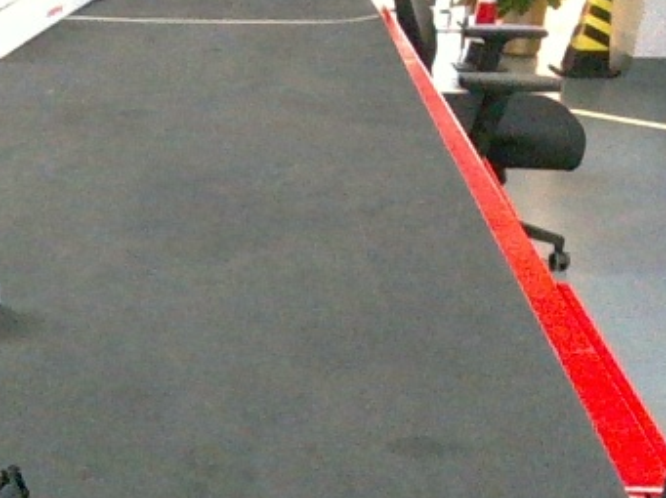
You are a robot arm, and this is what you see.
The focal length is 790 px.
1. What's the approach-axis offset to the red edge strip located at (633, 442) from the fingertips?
27.6 centimetres.
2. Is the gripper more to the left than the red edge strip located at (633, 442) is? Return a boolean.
True
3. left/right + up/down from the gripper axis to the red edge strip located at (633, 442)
19.7 centimetres right, 21.7 centimetres down.
